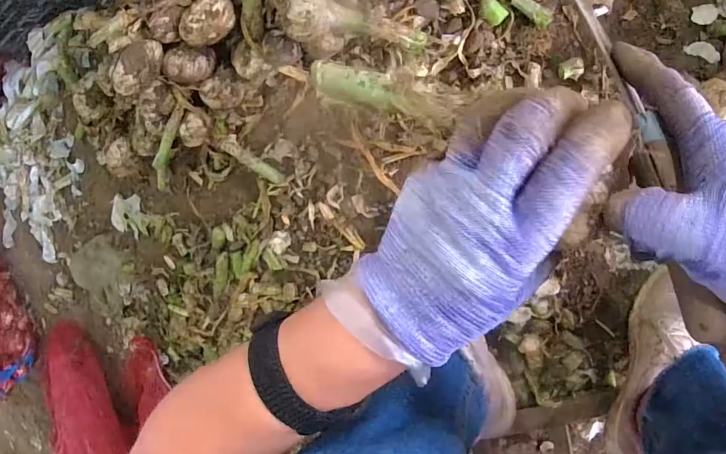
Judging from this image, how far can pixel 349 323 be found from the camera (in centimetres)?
22.0

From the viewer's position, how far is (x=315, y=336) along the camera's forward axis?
23.7 centimetres

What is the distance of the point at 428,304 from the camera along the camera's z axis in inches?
8.15

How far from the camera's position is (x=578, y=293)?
477 millimetres

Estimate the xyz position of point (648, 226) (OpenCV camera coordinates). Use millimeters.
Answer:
(113, -3, 163)

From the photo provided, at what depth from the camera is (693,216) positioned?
0.498 ft

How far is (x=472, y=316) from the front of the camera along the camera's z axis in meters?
0.206

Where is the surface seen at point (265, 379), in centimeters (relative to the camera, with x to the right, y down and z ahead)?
(-5.4, 7.6, 23.3)

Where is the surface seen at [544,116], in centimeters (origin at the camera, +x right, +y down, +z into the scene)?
(6.9, -4.6, 17.3)

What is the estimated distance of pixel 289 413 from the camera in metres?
0.234

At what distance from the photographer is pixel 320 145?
0.530 metres

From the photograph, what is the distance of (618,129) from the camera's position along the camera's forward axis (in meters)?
0.167
